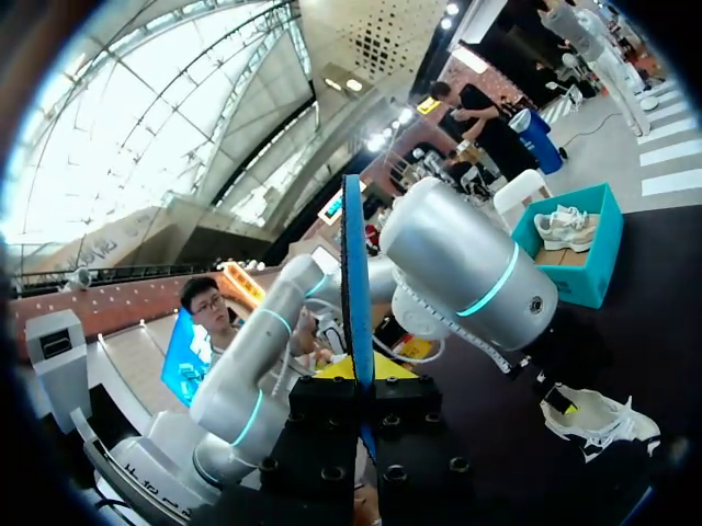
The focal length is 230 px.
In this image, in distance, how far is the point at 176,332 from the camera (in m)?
1.026

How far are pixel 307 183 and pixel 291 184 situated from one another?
1.655ft

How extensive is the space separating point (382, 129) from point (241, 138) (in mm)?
4119

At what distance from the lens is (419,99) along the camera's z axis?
16.894 ft

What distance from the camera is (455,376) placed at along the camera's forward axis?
65.1cm

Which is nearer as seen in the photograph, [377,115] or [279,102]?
[279,102]

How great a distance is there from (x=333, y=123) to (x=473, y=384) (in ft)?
22.663

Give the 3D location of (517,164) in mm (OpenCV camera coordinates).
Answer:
(1410, -981, 1664)

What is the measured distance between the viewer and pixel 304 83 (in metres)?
4.291

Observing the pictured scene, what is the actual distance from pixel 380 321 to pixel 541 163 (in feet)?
9.998

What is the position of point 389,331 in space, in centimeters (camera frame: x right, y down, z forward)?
(26.2, 68.9, 250.4)

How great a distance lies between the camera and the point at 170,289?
2827mm

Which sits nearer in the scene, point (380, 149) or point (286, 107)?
point (286, 107)

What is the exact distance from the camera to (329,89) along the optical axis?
517.5 cm

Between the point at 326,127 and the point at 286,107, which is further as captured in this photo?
the point at 326,127

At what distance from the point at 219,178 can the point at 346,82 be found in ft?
14.058

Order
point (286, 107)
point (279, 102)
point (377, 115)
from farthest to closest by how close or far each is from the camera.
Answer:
point (377, 115) > point (286, 107) > point (279, 102)

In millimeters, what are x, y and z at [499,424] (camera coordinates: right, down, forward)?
(307, 357, 377)

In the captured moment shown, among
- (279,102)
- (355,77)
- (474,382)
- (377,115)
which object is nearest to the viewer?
(474,382)

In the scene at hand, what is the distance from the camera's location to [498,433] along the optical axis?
14.14 inches

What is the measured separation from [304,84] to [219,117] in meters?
2.369

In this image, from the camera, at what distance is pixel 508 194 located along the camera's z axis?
125.9cm

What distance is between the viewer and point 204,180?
4038 mm
